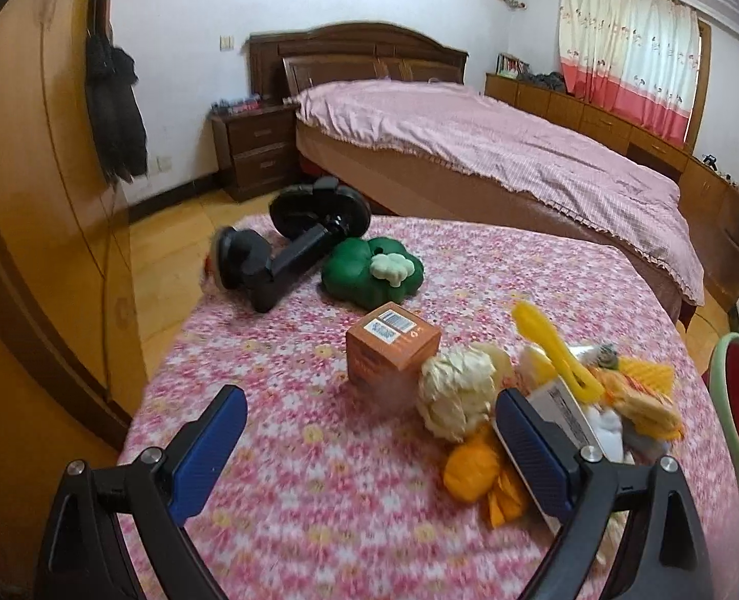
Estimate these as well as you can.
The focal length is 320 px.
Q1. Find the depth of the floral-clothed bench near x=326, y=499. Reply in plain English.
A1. The distance from the camera to the floral-clothed bench near x=326, y=499 is 15.7cm.

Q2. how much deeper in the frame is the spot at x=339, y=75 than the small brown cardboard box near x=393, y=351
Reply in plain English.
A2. From the camera, the spot at x=339, y=75 is more distant than the small brown cardboard box near x=393, y=351 by 151.5cm.

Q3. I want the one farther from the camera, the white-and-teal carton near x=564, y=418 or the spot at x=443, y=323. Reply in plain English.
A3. Between the white-and-teal carton near x=564, y=418 and the spot at x=443, y=323, the object deeper in the scene is the spot at x=443, y=323.

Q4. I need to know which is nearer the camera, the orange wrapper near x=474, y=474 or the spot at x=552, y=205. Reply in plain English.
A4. Between the orange wrapper near x=474, y=474 and the spot at x=552, y=205, the lens is nearest to the orange wrapper near x=474, y=474.

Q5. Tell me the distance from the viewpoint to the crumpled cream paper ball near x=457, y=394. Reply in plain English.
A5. The distance between the lens and the crumpled cream paper ball near x=457, y=394 is 16.2cm.

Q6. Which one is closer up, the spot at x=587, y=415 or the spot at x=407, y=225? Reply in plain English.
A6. Between the spot at x=587, y=415 and the spot at x=407, y=225, the one more in the foreground is the spot at x=587, y=415.

